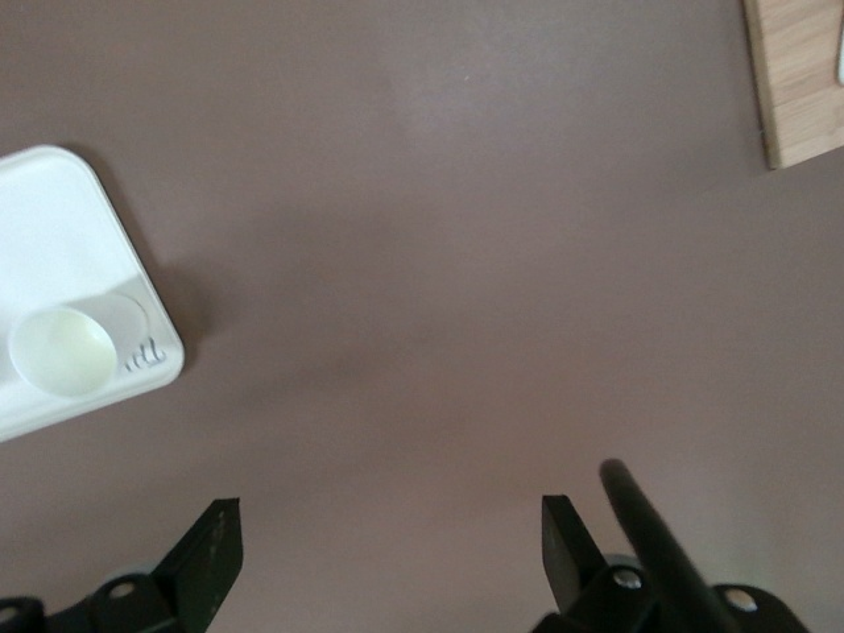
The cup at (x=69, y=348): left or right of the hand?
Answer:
Left.
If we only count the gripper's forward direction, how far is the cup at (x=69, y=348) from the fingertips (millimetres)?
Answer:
~245 millimetres.
